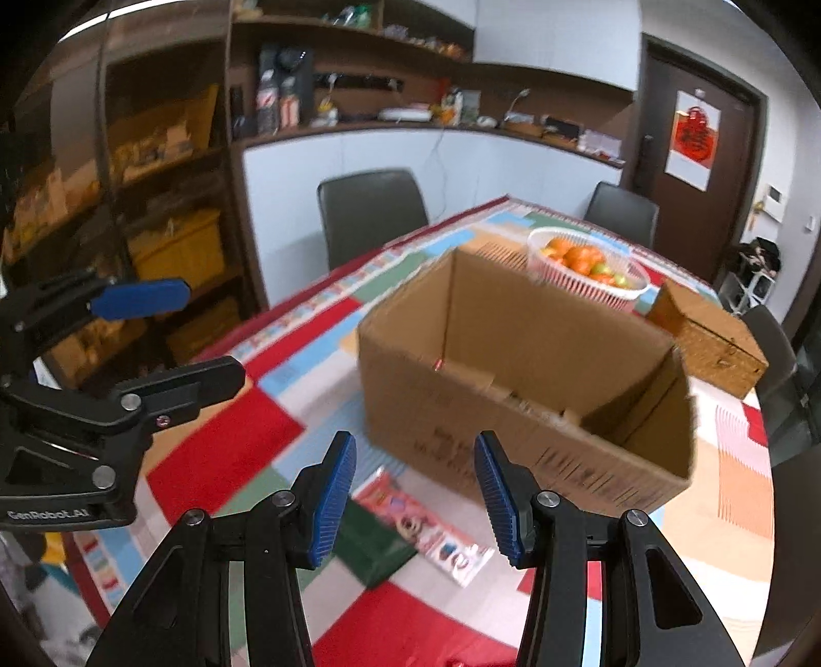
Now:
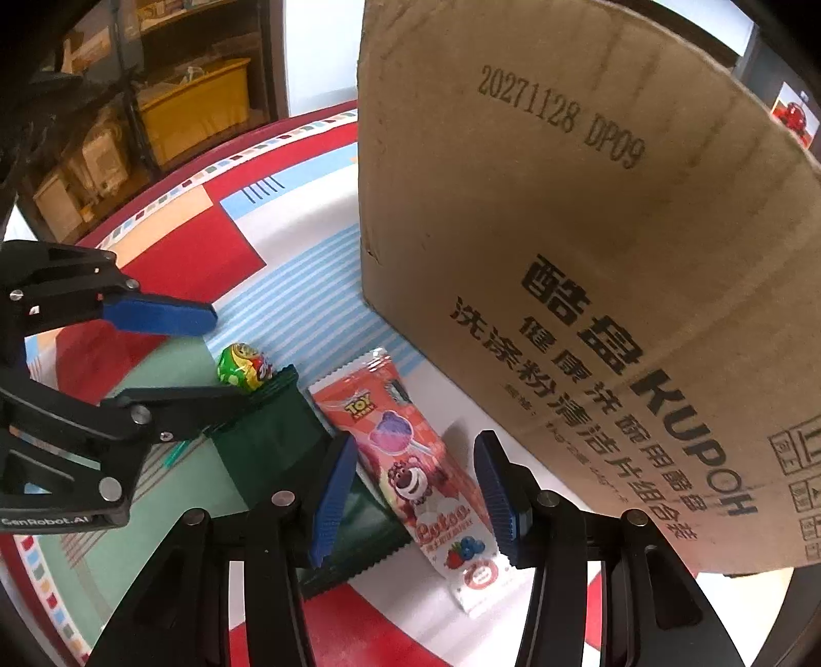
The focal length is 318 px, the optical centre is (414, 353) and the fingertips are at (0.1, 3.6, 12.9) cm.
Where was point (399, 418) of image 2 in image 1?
[400, 498]
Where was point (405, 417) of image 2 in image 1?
[402, 497]
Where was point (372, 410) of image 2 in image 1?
[385, 497]
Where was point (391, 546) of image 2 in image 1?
[409, 557]
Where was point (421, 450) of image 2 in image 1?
[413, 510]
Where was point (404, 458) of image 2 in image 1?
[406, 515]
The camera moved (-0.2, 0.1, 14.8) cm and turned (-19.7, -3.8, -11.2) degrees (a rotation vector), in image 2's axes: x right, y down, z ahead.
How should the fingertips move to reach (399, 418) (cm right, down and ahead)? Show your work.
Match in image 1: (400, 498)
Lens distortion: too large to triangulate
Depth by eye ≈ 13.0 cm
Right of the camera = (x - centre x) * depth / focal length = (399 - 414) * 13.0 / 318 = -0.6 cm
Down from the camera = (y - centre y) * depth / focal length = (418 - 353) * 13.0 / 318 = 2.7 cm
From the fingertips = (right, down, depth) - fingertips = (-0.6, 2.7, 13.0) - (0.1, 3.6, 12.9) = (-0.7, -0.9, 0.1) cm
If I closed now, would that point be between the fingertips? yes
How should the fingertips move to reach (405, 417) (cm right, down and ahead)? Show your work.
Match in image 1: (402, 497)
Lens distortion: too large to triangulate
Depth by eye ≈ 13.1 cm
Right of the camera = (x - centre x) * depth / focal length = (405 - 414) * 13.1 / 318 = -0.4 cm
Down from the camera = (y - centre y) * depth / focal length = (417 - 353) * 13.1 / 318 = 2.6 cm
From the fingertips = (right, down, depth) - fingertips = (-0.4, 2.6, 13.1) - (0.1, 3.6, 12.9) = (-0.5, -1.0, 0.2) cm
If I closed now, would that point be between the fingertips? yes
